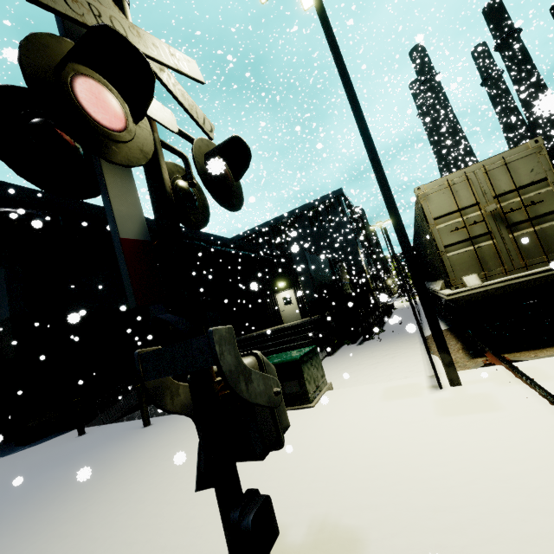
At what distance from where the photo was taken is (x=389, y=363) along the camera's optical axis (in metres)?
7.93

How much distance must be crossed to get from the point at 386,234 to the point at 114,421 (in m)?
11.4

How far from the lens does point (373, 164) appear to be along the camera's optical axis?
17.7 ft

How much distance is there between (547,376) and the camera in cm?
419

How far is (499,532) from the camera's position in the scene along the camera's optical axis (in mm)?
2021

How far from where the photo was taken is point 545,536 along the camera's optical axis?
74.4 inches

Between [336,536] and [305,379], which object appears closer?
[336,536]

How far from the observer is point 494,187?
621 centimetres

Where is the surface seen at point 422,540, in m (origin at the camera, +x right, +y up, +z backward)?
(1.11, -2.01, -2.11)

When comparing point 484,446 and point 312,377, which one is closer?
point 484,446

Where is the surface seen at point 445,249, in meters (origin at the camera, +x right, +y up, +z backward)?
(4.03, 0.65, -6.64)

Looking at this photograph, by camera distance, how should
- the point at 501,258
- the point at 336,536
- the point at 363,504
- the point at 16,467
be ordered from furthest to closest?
the point at 16,467
the point at 501,258
the point at 363,504
the point at 336,536

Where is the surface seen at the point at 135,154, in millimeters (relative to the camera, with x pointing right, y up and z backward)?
(-922, 798, -1805)

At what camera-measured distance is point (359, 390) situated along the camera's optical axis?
233 inches

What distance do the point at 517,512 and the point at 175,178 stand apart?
410cm

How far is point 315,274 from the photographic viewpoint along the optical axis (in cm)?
2223

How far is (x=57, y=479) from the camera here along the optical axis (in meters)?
5.67

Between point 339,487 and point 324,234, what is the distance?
116ft

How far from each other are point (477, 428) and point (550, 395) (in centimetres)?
104

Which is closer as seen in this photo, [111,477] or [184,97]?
[184,97]

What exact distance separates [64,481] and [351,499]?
19.5ft

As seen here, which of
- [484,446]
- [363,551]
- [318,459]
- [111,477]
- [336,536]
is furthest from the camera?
[111,477]

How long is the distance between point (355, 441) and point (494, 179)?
6.33m
